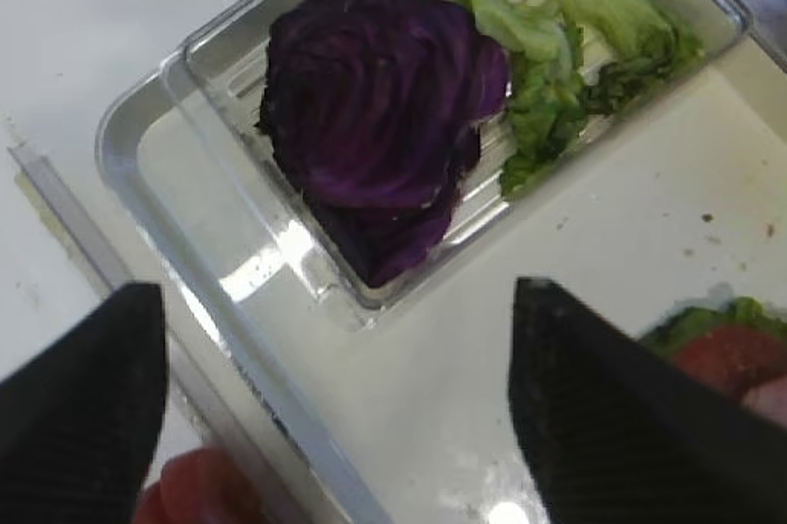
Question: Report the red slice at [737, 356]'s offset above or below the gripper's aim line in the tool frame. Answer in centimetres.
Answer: The gripper should go 10.5 cm down.

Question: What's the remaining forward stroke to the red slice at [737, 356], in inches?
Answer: Roughly 5.4 in.

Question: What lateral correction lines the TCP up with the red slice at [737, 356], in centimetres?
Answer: It's 15.5 cm right.

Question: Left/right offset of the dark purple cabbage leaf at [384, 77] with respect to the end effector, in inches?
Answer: From here, 0.8 in right.

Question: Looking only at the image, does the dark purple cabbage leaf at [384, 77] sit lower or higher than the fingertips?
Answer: In the image, the dark purple cabbage leaf at [384, 77] appears higher than the fingertips.

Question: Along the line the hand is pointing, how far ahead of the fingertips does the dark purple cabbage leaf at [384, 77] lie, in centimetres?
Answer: I'd say 18.5 cm.

